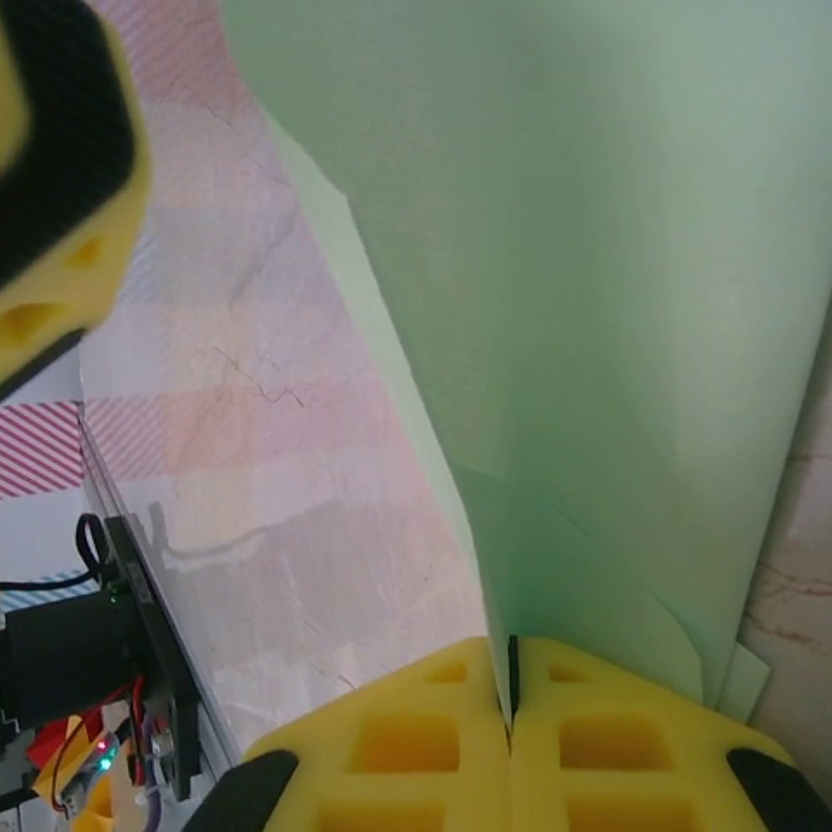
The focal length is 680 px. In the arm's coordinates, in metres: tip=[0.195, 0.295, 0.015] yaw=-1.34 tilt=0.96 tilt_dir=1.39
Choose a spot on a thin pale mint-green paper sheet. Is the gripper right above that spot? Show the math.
Thin pale mint-green paper sheet: pixel (602, 191)
Going straight down, the gripper lands at: (551, 659)
Gap right in the picture ≈ 0.012 m
Gap up in the picture ≈ 0.062 m
Picture right, in the arm's axes = (cos(yaw), sin(yaw)) = (cos(-1.34), sin(-1.34)) = (0.229, -0.973)
Picture up, in the arm's axes = (-sin(yaw), cos(yaw)) = (0.973, 0.229)
Move = gap right * picture right + gap up * picture up = 0.012 * (0.229, -0.973) + 0.062 * (0.973, 0.229) = (0.063, 0.003) m
Goal = tip + move = (0.195, 0.295) + (0.063, 0.003) = (0.258, 0.298) m
Distance to move = sqrt(0.063^2 + 0.003^2) = 0.063 m
Lined up (within 0.02 m)? 0.063 >= 0.02, so no
